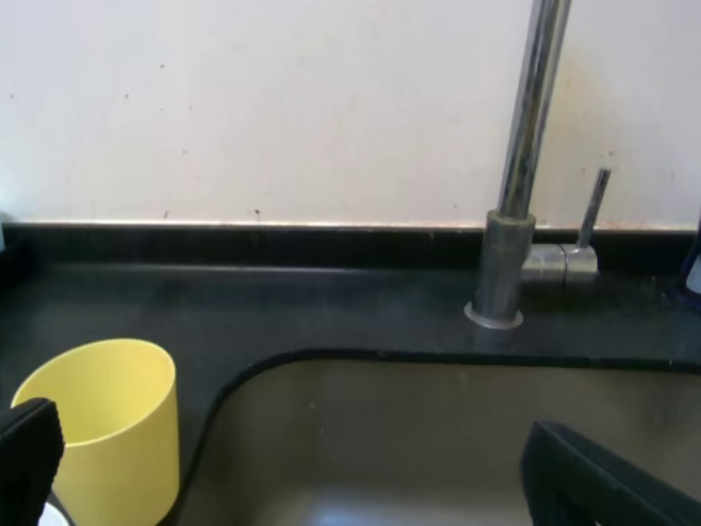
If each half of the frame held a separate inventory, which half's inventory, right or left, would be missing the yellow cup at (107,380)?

Right.

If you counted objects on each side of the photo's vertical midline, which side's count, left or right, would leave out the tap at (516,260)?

Left.

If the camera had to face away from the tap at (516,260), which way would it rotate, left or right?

Left.

